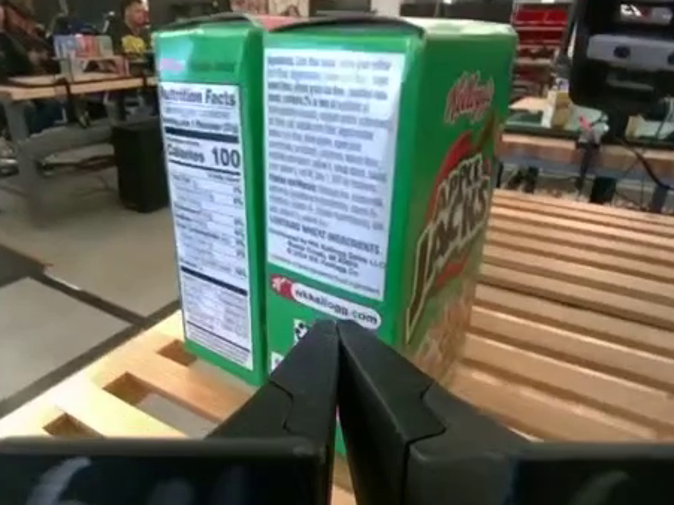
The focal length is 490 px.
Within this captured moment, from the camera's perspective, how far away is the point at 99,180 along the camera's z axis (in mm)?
3627

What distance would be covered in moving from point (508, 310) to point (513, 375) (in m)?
0.053

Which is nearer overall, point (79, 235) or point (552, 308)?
point (552, 308)

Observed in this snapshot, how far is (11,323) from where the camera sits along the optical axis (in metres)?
1.940

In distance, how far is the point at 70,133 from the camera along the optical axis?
300.3cm

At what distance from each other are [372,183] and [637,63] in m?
0.162

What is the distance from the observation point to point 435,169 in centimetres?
12.4

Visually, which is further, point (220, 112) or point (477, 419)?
point (220, 112)

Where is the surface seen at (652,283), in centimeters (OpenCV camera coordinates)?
(16.7, 1.6, 27.1)

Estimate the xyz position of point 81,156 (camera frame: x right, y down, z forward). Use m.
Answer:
(-1.921, -0.725, 3.481)

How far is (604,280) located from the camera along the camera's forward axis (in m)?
0.270

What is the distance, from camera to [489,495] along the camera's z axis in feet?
0.138

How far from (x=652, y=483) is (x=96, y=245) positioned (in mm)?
2978

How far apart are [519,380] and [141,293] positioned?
7.440ft

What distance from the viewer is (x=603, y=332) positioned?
22.2 centimetres

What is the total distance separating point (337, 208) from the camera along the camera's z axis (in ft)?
0.419

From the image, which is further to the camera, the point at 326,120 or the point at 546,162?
the point at 546,162

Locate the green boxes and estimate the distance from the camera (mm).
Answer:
(338, 181), 124 mm
